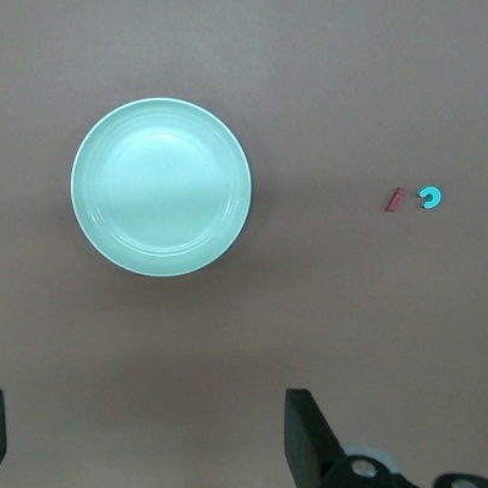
distance from fingertips to the green plate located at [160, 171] = 39.0 cm.
